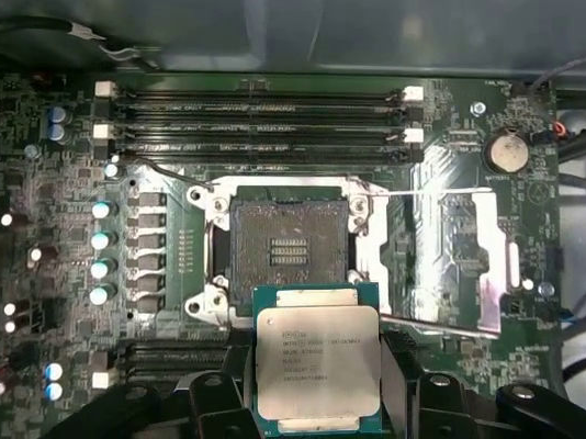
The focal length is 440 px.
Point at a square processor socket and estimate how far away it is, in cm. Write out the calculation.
Location: (284, 244)
Edges: (230, 252), (348, 252)
Span in the image = 348 - 230 = 118 px
Physical span: about 5.9 cm
Depth = focal length * physical span / span in the image = 440 * 5.9 / 118 = 22.0 cm
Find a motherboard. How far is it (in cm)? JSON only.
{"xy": [123, 207], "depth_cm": 22.0}
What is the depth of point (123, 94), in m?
0.21
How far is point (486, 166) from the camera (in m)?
0.23
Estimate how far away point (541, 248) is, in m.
0.23
